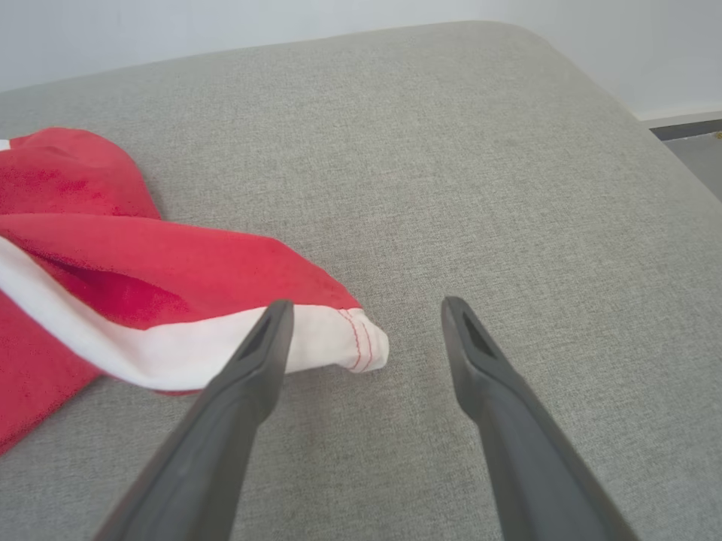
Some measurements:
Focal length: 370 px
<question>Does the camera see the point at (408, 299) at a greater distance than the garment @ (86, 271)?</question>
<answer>yes</answer>
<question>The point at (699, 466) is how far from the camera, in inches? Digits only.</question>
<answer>5.7</answer>
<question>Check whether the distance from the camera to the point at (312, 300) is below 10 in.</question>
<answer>yes</answer>
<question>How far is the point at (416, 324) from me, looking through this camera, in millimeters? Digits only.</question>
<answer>185</answer>
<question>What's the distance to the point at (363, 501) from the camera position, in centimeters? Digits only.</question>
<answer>14.7</answer>
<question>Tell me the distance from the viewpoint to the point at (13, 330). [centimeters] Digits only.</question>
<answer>16.6</answer>
